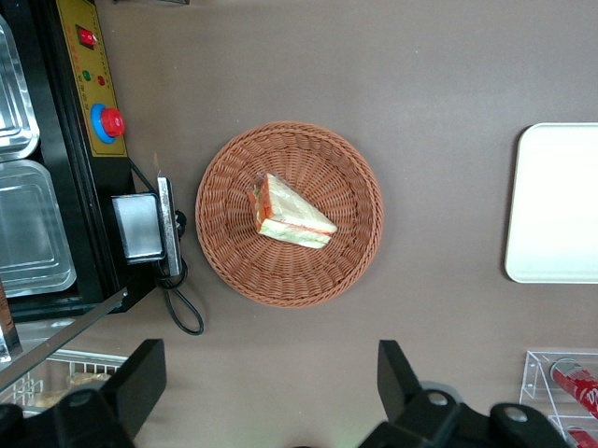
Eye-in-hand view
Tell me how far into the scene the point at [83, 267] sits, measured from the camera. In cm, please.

That's 49.9 centimetres.

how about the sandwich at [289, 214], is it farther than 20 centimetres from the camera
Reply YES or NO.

YES

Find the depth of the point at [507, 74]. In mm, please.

I'd say 559 millimetres.

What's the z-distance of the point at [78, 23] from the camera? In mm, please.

About 497 millimetres from the camera.

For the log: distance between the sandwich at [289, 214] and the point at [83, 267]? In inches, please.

The distance is about 11.6 inches.

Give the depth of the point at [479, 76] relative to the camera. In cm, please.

The depth is 56.2 centimetres.

